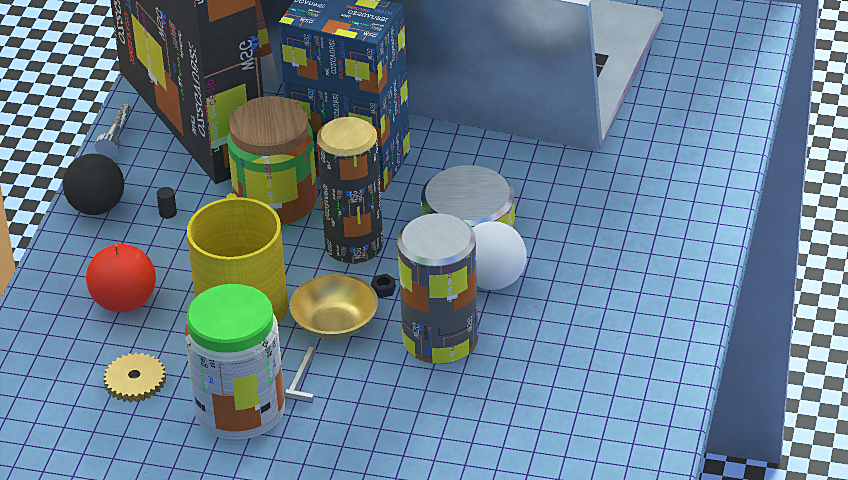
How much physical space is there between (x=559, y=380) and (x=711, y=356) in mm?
134

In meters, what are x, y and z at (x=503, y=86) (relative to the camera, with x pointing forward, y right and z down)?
(2.458, 0.074, -0.143)

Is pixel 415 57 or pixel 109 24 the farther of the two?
pixel 109 24

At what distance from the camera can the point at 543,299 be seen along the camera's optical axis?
2342mm

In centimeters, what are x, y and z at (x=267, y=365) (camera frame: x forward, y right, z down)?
(217.8, -12.9, 10.3)

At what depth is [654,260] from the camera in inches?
93.53

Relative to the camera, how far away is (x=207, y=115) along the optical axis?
7.940 feet

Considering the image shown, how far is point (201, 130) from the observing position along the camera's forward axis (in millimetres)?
2451

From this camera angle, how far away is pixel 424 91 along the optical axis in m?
2.506

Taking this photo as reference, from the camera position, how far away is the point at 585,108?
96.20 inches

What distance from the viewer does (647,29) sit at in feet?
8.573

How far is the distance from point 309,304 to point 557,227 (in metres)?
0.247

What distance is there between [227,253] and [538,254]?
0.280 metres

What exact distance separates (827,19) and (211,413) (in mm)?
1901

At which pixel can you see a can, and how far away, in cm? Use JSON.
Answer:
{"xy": [470, 195], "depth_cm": 239.7}

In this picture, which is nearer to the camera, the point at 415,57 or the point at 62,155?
the point at 415,57

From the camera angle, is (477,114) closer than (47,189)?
Yes

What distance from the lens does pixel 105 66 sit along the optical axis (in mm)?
3849
